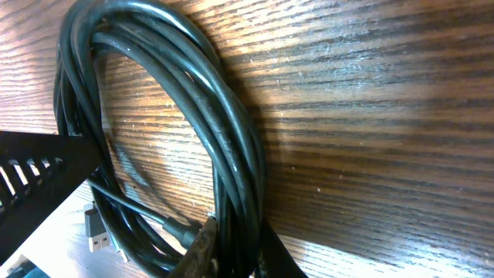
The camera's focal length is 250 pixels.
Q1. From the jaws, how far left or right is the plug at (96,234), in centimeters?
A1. left 10.4 centimeters

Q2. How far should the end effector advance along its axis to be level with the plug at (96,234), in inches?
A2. approximately 2.2 inches

